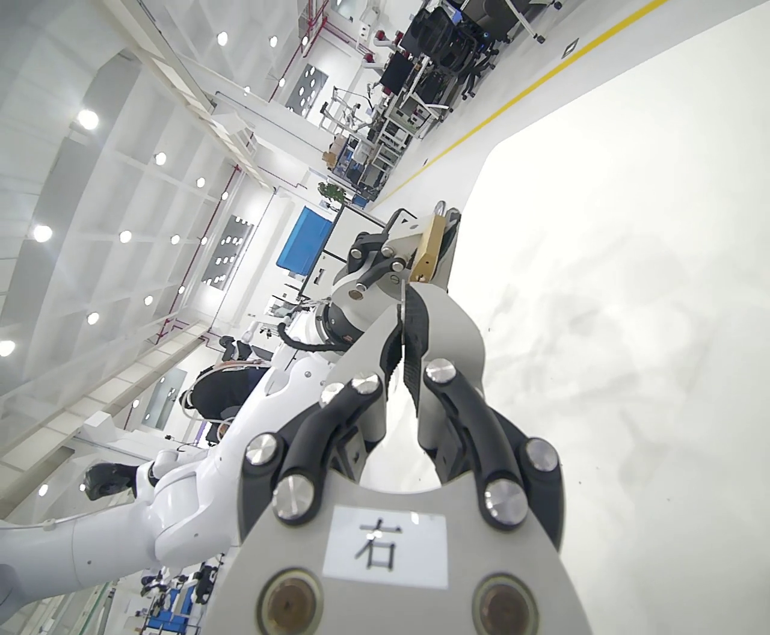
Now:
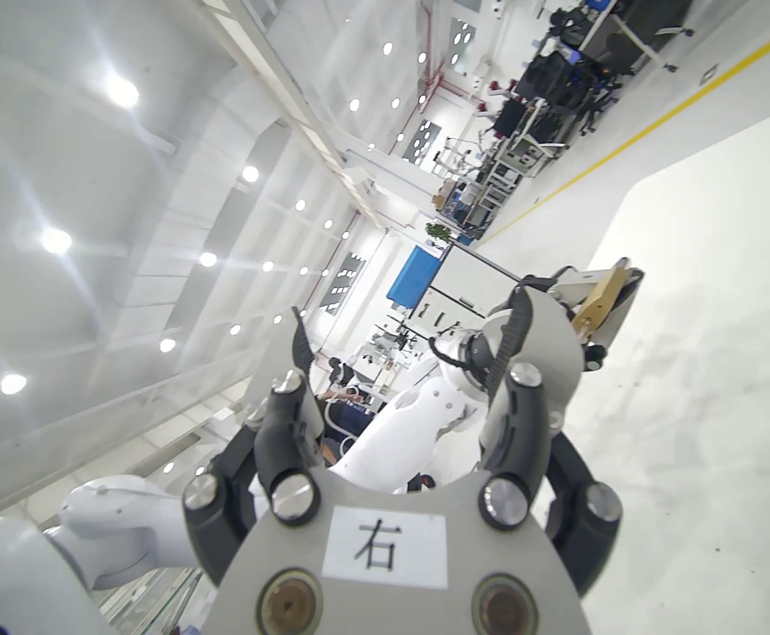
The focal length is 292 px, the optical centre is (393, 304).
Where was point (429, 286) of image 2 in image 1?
[323, 250]
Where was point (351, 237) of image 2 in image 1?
[232, 198]
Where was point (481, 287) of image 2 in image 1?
hidden
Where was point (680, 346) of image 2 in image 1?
[525, 293]
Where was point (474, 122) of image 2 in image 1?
[363, 73]
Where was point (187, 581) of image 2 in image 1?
[99, 601]
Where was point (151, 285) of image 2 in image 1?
out of view
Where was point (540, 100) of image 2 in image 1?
[425, 57]
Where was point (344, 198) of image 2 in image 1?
[219, 151]
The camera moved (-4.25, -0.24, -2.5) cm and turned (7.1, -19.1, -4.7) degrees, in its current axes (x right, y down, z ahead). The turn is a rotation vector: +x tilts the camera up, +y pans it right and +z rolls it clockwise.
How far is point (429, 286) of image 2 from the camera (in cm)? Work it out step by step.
Same point in image 1: (323, 250)
Lens distortion: small
Corrected for the turn = (323, 250) rotated by (-7.1, 19.1, 4.7) degrees = (425, 286)
Disparity in x = 425 - 429 = -4 px, too small to triangulate
Depth by eye ~ 208.5 cm
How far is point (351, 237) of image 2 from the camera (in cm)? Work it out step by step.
Same point in image 1: (232, 198)
Lens distortion: small
Corrected for the turn = (232, 198) rotated by (-7.1, 19.1, 4.7) degrees = (352, 239)
Disparity in y = 239 - 237 = 2 px, too small to triangulate
Depth by eye ~ 624.0 cm
